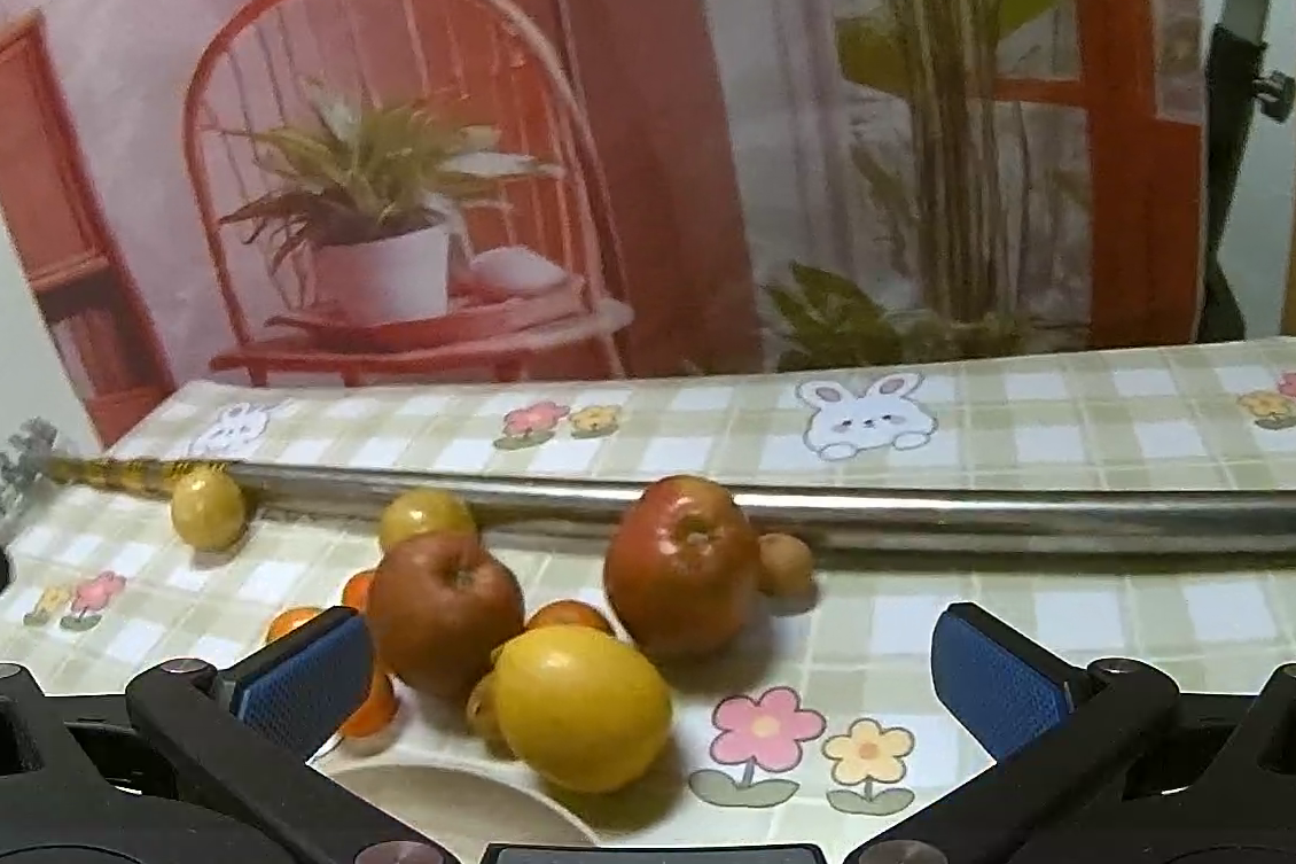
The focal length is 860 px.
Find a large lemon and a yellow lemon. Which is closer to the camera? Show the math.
Large lemon: pixel (580, 703), depth ≈ 27.8 cm
Yellow lemon: pixel (205, 501), depth ≈ 46.8 cm
Comparison: 27.8 < 46.8
Closer to the camera: large lemon
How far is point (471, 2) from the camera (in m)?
0.636
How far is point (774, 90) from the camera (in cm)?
64.4
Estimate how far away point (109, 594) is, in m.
0.469
